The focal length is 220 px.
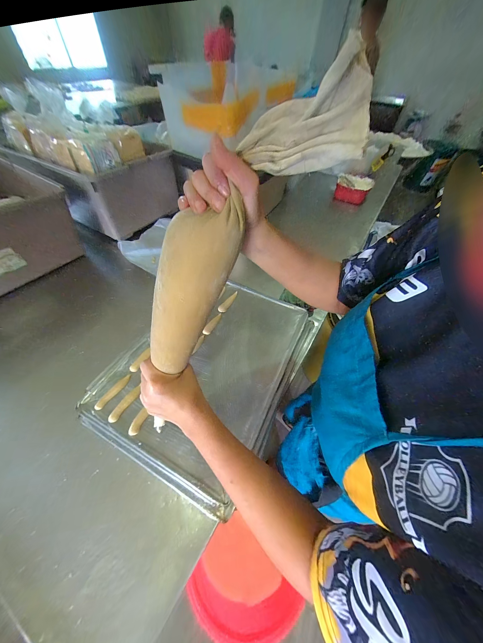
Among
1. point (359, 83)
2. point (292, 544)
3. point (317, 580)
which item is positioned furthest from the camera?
point (292, 544)

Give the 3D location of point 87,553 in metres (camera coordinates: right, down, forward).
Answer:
(-0.244, 0.367, 0.344)

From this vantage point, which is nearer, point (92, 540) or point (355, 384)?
point (355, 384)

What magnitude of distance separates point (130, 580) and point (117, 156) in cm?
100.7

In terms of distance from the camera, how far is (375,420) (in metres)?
0.185

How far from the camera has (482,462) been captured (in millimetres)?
121

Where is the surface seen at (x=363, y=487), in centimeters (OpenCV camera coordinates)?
(10.0, 13.7, 17.9)

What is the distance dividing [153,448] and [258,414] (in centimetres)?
19.7

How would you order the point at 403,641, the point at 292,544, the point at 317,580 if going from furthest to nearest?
1. the point at 292,544
2. the point at 317,580
3. the point at 403,641

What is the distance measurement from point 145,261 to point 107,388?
49.5cm

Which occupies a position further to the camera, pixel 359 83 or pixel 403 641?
pixel 359 83

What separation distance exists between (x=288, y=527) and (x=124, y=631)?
0.289 m

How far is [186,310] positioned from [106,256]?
2.156ft

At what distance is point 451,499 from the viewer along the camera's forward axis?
127mm

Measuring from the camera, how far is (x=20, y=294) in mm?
648

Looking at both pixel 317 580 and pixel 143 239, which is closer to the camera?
pixel 317 580

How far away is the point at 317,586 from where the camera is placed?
20.1 cm

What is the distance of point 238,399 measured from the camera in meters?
0.446

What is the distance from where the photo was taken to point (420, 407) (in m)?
0.161

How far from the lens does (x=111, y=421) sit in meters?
0.403

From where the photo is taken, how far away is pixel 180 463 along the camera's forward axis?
0.369 m

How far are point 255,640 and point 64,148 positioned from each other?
131.6cm

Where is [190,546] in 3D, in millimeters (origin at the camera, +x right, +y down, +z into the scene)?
(-83, 361, 349)
